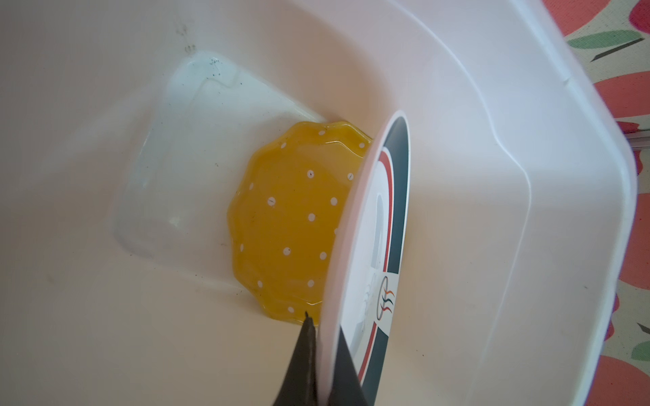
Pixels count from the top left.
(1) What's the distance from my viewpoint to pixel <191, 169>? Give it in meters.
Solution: Around 0.205 m.
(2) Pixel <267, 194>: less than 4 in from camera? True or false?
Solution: False
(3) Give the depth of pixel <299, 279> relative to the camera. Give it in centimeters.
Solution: 23.4 cm or so.
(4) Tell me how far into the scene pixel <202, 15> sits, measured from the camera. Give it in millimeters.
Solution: Approximately 159 mm.
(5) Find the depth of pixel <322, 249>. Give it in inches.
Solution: Depth: 9.5 in.
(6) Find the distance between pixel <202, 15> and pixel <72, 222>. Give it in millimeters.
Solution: Close to 178 mm.
